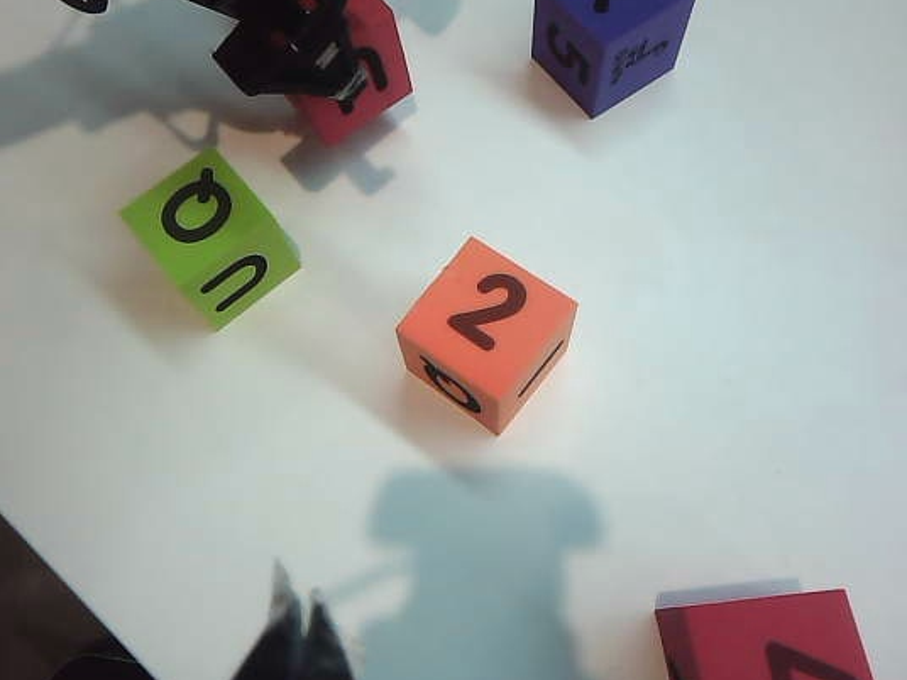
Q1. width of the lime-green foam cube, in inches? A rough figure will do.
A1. around 2 in

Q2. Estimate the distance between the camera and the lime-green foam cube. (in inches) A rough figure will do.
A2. around 13 in

